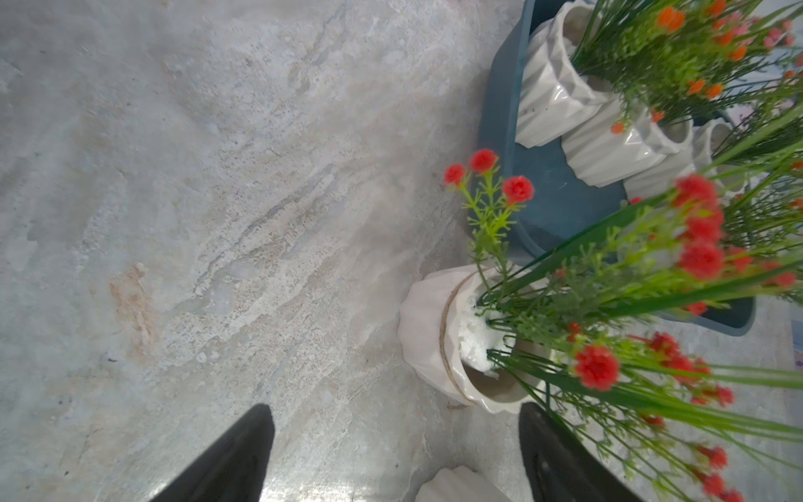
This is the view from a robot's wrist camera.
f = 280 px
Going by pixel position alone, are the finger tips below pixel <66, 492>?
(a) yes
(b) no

b

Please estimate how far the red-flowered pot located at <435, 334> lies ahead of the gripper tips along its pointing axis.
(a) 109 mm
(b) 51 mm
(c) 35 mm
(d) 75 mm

d

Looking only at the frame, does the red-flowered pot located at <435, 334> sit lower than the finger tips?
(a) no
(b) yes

a

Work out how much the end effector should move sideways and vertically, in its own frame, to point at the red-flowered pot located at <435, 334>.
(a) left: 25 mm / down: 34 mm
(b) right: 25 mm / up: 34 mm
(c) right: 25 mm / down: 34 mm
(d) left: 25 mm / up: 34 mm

c

